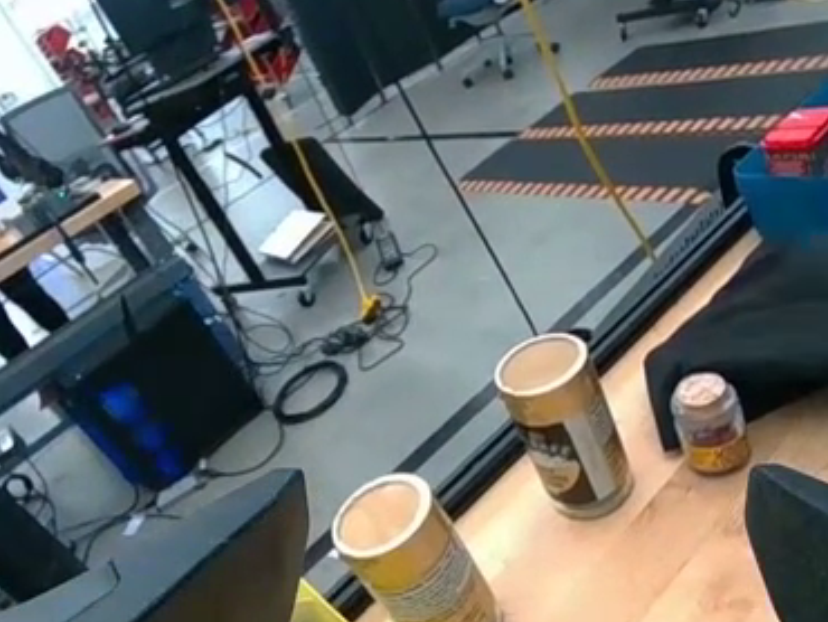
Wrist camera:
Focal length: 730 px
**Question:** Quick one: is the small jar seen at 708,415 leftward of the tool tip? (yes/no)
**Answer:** no

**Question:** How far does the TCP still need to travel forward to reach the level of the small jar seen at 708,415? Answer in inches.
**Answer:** 12.1 in more.

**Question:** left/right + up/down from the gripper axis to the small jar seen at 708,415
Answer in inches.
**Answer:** Move 5.7 in right and 4.5 in down.

